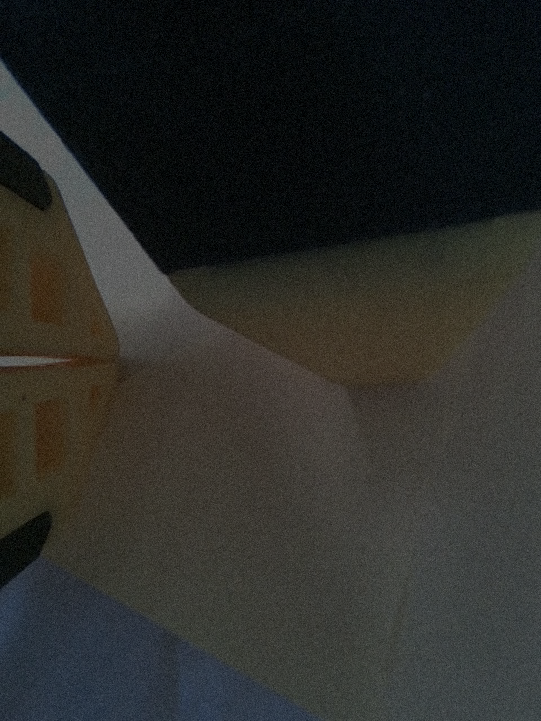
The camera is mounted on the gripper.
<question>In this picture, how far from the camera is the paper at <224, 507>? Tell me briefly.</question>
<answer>The paper at <224, 507> sits about 7.5 centimetres away.</answer>
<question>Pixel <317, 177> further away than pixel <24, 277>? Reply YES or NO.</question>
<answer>NO</answer>
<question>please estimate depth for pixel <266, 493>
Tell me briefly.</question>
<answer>Pixel <266, 493> sits about 7.4 centimetres away.</answer>
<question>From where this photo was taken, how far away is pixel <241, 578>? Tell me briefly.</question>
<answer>The camera is 7.0 centimetres from pixel <241, 578>.</answer>
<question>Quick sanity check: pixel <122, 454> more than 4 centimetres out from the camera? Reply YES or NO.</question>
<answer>YES</answer>
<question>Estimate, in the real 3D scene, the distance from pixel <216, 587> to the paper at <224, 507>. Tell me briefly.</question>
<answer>Best guess: 1.2 centimetres.</answer>
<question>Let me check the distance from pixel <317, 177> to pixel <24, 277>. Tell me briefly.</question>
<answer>Looks like 4.3 centimetres.</answer>
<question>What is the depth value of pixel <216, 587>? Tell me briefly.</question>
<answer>7.1 centimetres from the camera.</answer>
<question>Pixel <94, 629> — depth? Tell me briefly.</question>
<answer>The camera is 7.4 centimetres from pixel <94, 629>.</answer>
